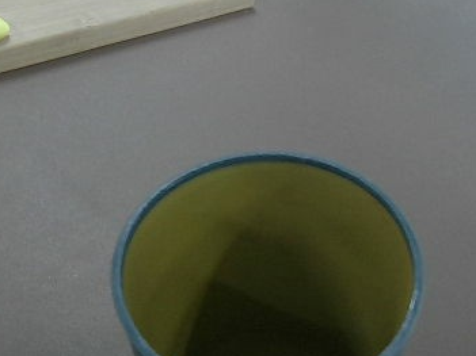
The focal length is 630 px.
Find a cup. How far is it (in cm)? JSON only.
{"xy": [263, 344], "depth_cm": 25.1}
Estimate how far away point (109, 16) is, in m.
0.429
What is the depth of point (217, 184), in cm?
19.9
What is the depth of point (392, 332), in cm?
19.3
